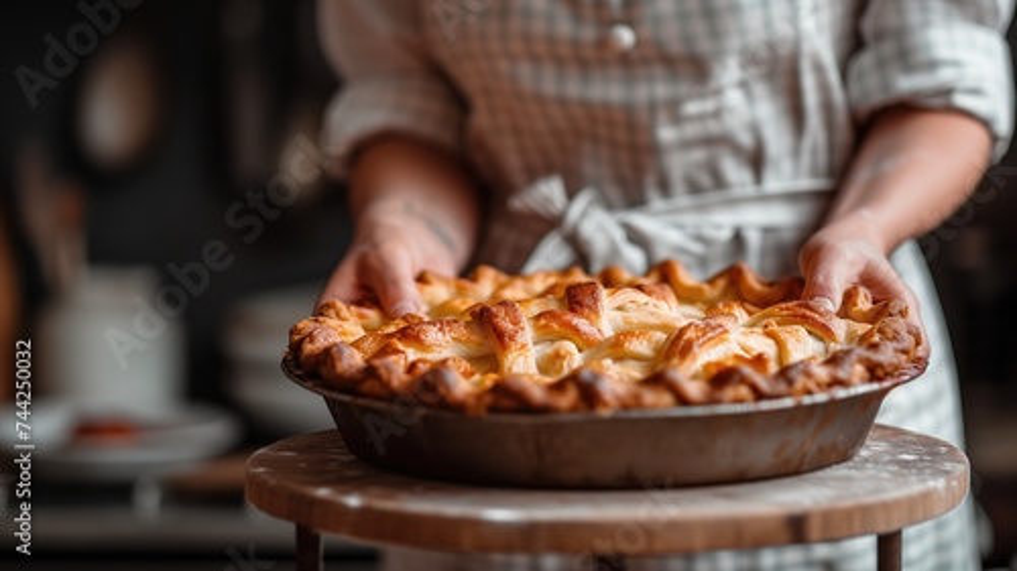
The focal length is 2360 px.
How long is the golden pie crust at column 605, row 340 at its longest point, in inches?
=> 11.8 in
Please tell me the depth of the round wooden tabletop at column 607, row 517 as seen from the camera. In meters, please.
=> 0.987 m
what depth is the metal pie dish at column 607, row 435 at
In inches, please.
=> 40.2 in
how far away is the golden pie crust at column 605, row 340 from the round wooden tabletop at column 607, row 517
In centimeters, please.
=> 16.0 cm
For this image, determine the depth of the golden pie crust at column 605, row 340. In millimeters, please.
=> 1130 mm
